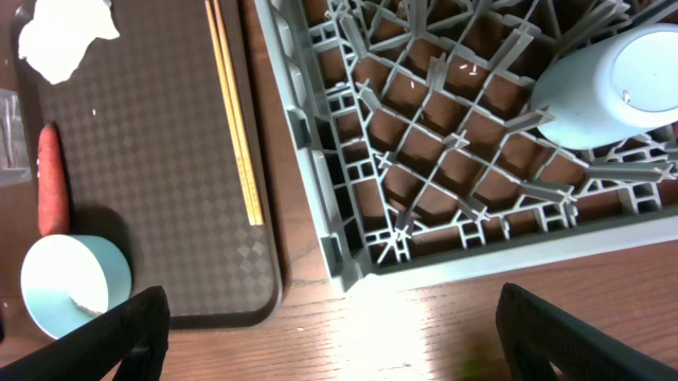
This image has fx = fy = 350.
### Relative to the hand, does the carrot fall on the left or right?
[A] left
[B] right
[A] left

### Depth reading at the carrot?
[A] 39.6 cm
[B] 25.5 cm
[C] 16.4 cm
[A] 39.6 cm

